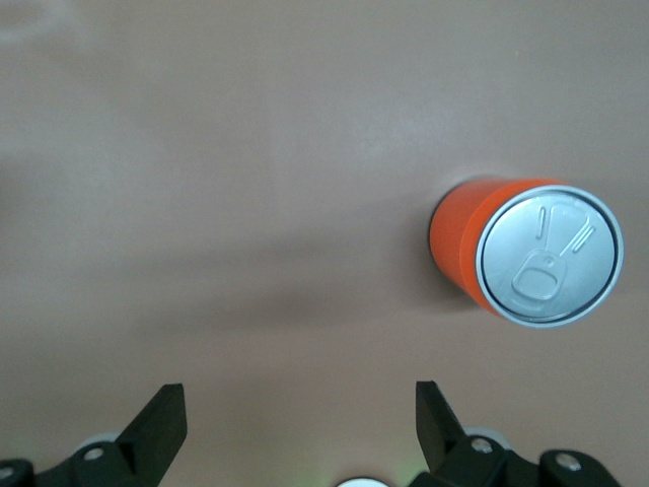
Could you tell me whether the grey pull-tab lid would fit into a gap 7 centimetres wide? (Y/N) N
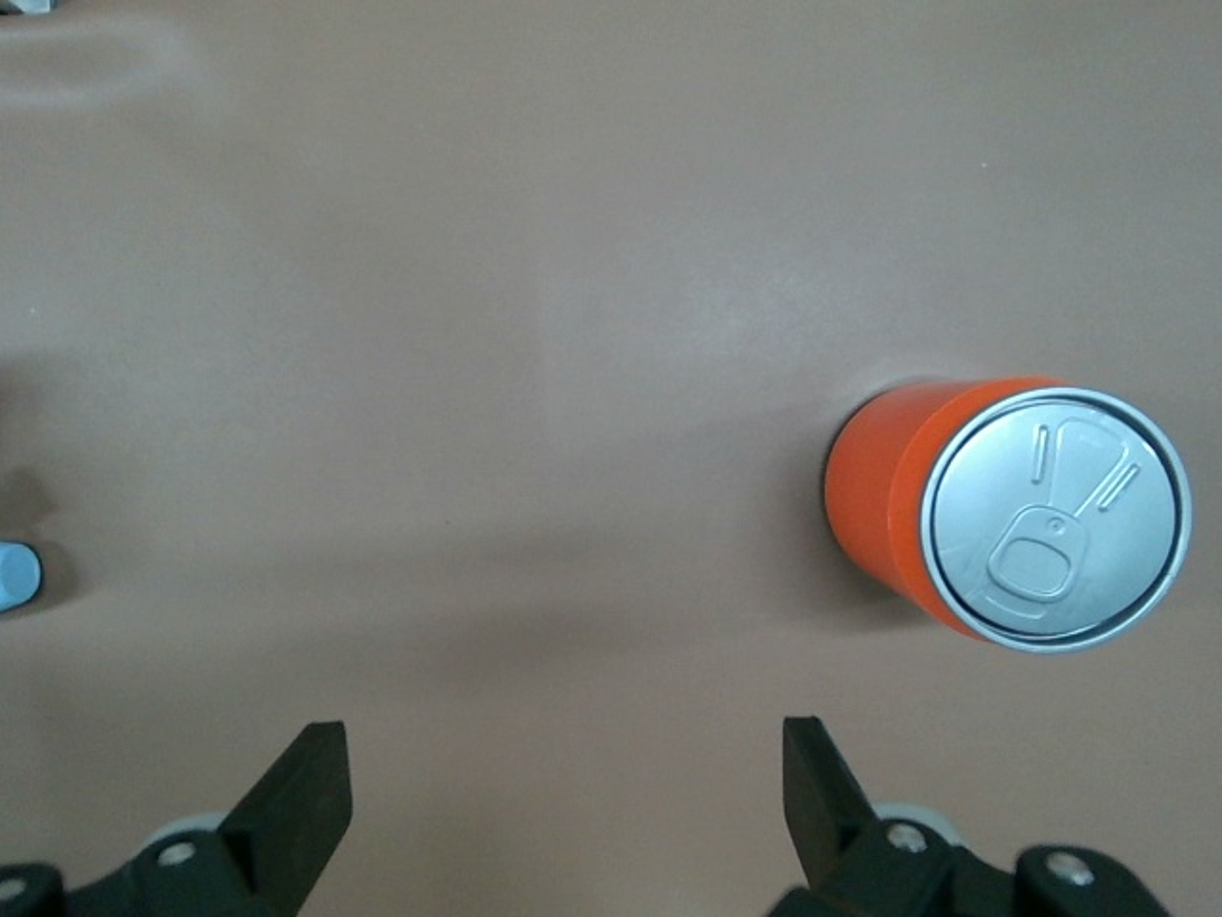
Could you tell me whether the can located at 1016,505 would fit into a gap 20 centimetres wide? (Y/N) Y
